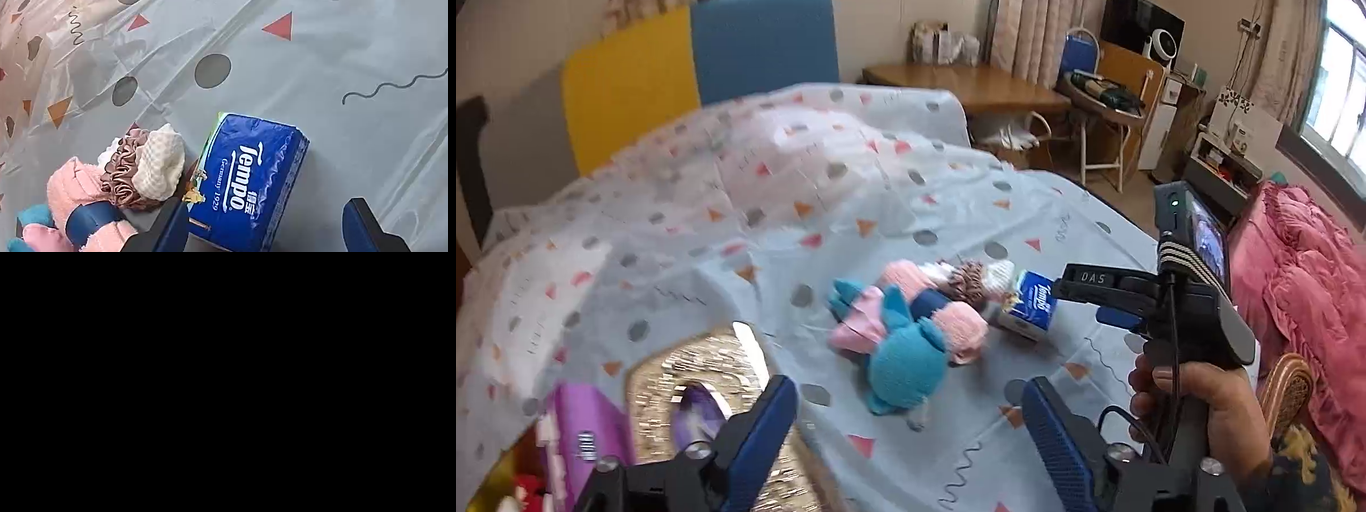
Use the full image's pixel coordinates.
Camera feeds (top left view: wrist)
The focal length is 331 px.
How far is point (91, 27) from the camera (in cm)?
31.9
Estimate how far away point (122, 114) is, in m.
0.27
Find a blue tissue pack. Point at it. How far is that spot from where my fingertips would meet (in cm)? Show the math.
Where the fingertips would meet: pixel (267, 206), depth ~ 12.9 cm
Blue tissue pack: pixel (250, 185), depth ~ 16.6 cm
Forward = object depth - fingertip depth = 16.6 - 12.9 = 3.7 cm
Right of the fingertips ~ -0.8 cm
Down from the fingertips ~ -0.1 cm
Total distance = sqrt(forward**2 + right**2 + down**2) = sqrt(3.7**2 + (-0.8)**2 + (-0.1)**2) = 3.8 cm
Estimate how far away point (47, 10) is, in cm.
33.5
